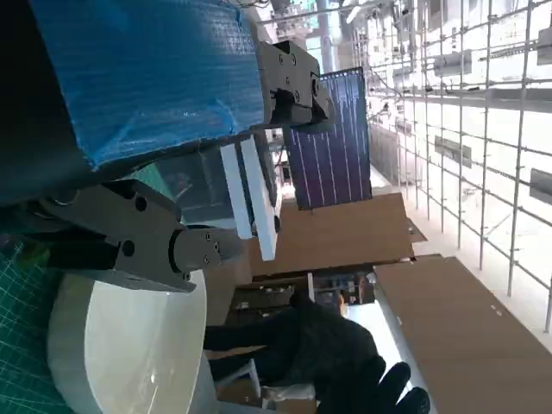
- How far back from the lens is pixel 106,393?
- about 31.4 cm
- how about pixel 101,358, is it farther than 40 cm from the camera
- no
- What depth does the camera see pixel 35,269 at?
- about 25.9 cm
